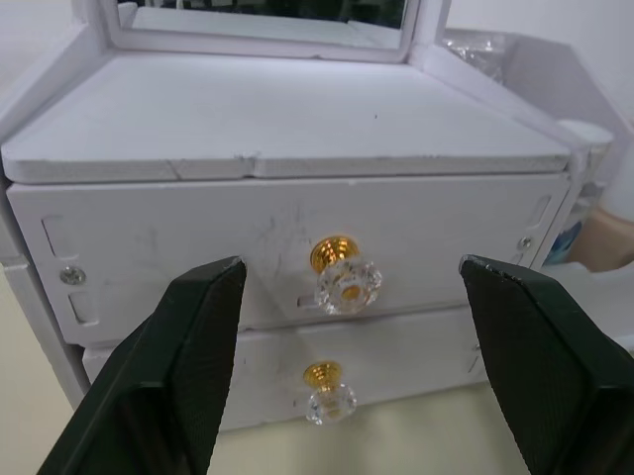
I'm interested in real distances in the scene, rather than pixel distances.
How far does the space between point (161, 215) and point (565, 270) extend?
16.1 centimetres

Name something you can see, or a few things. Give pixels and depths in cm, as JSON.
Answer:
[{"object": "top gold knob", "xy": [343, 279], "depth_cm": 10.7}]

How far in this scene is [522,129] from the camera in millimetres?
138

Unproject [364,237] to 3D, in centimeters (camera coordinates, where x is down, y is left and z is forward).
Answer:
(0.1, -1.3, 11.1)

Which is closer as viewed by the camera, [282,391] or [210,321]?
[210,321]

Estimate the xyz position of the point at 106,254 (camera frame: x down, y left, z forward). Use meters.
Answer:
(0.005, 0.052, 0.096)

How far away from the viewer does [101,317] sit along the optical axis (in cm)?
10.7

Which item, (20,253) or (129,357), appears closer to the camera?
(129,357)

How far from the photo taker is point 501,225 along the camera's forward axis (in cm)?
12.2

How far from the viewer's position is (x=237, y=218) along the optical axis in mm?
98

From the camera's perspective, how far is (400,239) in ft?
0.376

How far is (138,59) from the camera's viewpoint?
17.2cm

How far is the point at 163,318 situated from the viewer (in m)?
0.069

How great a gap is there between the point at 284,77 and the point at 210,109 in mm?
59

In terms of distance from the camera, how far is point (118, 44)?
0.178 m

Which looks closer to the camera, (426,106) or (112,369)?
(112,369)

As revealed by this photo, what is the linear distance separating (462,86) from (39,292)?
18.2 cm

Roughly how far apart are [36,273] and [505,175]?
13.0cm
